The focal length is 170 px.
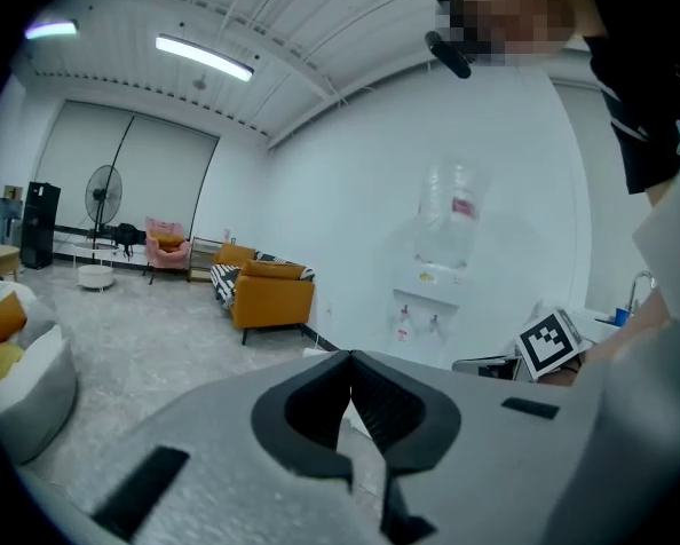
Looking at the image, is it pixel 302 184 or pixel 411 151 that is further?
pixel 302 184

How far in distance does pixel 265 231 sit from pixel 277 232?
0.479m

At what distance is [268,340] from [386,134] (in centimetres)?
205.6

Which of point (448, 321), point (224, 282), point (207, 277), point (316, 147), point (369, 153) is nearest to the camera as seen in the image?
point (448, 321)

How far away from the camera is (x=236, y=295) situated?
115.8 cm

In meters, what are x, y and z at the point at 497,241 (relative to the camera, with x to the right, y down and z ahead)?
(0.797, -0.156, 0.674)

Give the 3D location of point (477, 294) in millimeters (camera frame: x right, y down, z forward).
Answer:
(701, 120, 729)

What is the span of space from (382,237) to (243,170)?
3.102 metres

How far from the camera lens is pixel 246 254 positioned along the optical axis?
8.356ft

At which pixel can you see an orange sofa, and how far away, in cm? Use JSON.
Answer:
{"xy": [269, 293], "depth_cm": 131.5}

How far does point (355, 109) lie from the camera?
1.504 m

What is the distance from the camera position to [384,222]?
1161 mm

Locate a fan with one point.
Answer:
[105,196]

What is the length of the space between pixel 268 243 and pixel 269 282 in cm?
137.2

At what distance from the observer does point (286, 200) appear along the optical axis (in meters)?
2.219

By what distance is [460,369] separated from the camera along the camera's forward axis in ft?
0.679

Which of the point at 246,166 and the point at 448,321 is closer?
the point at 448,321

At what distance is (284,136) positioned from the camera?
2.557 m

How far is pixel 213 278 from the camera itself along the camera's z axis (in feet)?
6.524
